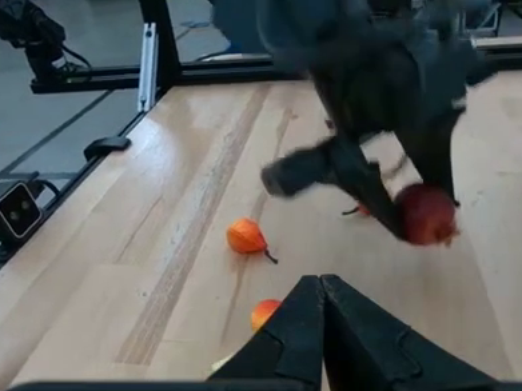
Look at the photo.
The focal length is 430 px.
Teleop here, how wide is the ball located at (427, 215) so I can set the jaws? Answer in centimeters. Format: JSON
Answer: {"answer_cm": 4.1}
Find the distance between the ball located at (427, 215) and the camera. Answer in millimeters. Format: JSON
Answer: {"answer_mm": 313}
